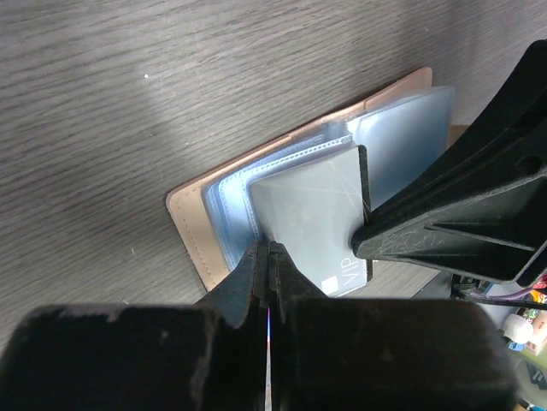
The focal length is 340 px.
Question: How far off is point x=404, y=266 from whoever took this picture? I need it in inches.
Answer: 10.9 in.

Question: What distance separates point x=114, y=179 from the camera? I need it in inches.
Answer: 4.3 in.

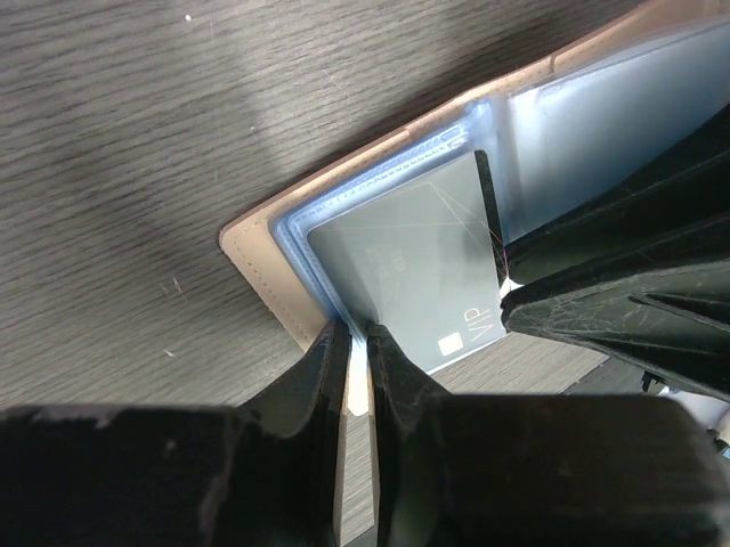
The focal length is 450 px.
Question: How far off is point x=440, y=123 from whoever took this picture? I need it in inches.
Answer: 5.0 in.

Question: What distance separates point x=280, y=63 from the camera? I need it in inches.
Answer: 4.1 in.

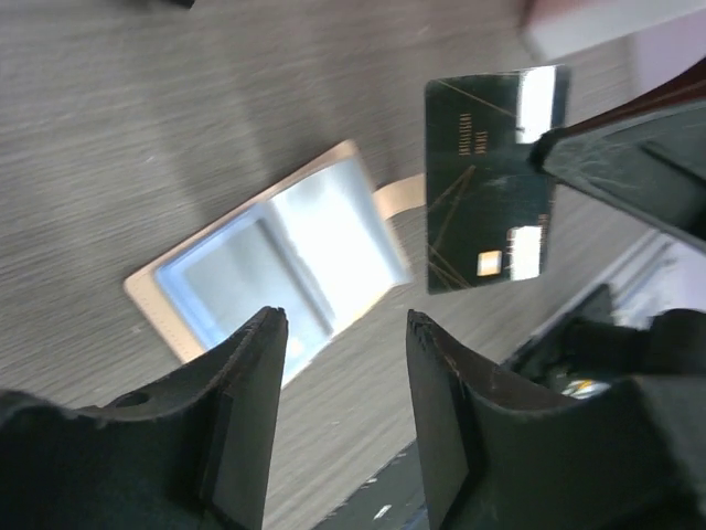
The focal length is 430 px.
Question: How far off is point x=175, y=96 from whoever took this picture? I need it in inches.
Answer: 8.6 in.

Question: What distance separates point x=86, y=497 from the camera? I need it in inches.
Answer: 1.7 in.

